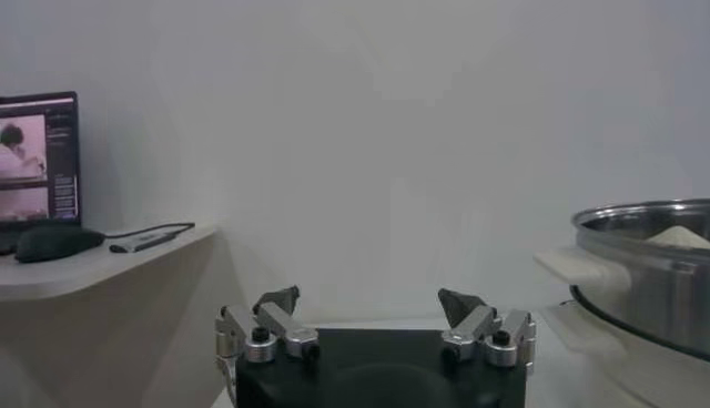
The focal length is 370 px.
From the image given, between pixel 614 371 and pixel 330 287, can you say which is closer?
pixel 614 371

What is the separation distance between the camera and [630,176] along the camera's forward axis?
62.3 cm

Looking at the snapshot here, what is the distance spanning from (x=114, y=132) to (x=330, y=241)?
47.5 centimetres

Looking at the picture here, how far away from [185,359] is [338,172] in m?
0.49

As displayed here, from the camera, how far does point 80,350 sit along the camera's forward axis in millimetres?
757

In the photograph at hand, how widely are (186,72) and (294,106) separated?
21.8cm

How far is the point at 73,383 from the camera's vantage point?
766mm

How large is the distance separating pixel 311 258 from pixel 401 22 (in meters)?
0.46

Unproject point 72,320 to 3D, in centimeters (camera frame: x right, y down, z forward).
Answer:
(-59.2, 24.0, 75.2)

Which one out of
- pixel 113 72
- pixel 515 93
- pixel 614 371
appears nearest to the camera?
pixel 614 371

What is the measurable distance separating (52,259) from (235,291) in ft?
1.01

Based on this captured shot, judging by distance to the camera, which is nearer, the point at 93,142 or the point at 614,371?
the point at 614,371

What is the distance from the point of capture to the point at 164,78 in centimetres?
69.0

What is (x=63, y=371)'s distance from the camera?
2.511 feet

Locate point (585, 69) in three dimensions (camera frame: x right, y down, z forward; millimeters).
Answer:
(390, -232, 617)

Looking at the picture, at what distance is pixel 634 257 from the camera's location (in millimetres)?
275

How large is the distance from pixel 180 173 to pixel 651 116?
851 millimetres

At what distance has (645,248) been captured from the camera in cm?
26.6

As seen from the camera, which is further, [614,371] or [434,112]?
[434,112]

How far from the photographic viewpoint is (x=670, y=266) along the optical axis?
0.25m

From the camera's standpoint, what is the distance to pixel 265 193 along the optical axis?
0.69m

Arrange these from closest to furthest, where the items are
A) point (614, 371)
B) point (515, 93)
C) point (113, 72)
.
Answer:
point (614, 371), point (515, 93), point (113, 72)

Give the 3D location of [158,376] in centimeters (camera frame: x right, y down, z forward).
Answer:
(-41.1, 35.3, 74.8)
